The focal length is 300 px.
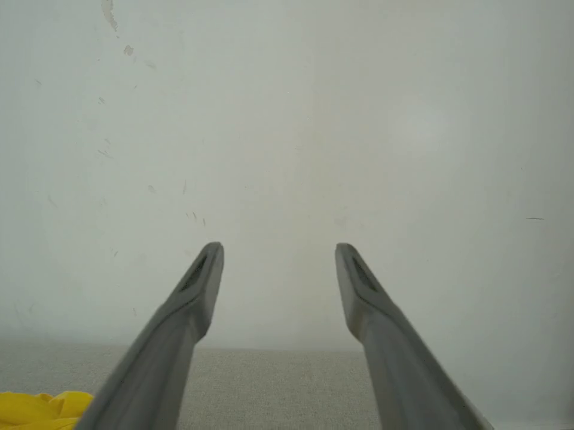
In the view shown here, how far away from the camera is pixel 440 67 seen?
0.503 meters

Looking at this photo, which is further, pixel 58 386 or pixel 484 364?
pixel 484 364

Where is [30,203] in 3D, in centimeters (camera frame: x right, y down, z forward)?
(-49.7, -2.3, 55.1)

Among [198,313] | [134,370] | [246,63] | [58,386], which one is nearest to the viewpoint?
[134,370]

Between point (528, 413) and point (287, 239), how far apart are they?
0.664 meters

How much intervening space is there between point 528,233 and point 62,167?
0.889 metres

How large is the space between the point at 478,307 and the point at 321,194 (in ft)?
1.270

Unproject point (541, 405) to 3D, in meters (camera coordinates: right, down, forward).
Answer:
(0.560, 0.419, 0.632)

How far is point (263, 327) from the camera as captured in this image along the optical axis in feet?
1.958

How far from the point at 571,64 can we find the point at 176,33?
27.13 inches

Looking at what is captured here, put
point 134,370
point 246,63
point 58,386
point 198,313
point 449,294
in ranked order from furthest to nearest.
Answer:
point 449,294, point 246,63, point 58,386, point 198,313, point 134,370

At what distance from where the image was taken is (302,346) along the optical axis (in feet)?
1.981

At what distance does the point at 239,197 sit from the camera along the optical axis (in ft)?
1.794

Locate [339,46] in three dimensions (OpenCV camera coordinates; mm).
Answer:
(89, -285, 498)

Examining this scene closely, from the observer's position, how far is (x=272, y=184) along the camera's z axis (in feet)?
1.776

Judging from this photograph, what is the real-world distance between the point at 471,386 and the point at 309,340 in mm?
362

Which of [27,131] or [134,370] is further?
[27,131]

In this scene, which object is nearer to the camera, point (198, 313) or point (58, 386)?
point (198, 313)

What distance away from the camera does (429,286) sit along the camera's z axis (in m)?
0.580

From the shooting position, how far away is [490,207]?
549 millimetres

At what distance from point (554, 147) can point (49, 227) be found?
3.154 feet

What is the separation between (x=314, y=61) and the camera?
50.3 centimetres

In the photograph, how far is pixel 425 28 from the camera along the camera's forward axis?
49.3cm
